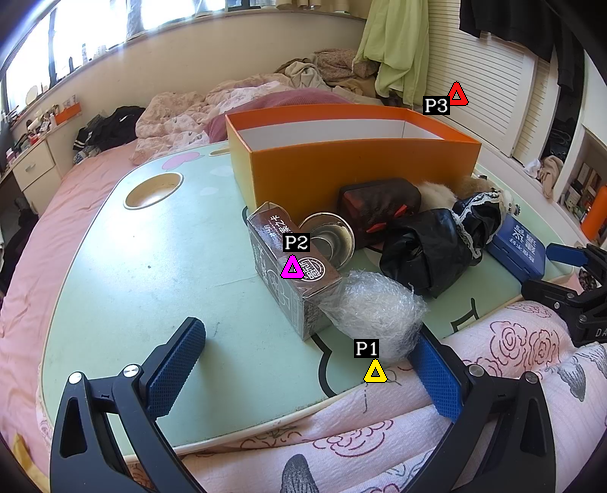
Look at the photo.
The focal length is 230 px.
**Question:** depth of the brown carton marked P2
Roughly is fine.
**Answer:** 10 centimeters.

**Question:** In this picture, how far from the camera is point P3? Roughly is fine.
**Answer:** 66 centimeters.

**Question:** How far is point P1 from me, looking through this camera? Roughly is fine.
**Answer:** 10 centimeters.

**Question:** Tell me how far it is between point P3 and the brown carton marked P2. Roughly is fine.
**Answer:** 113 centimeters.

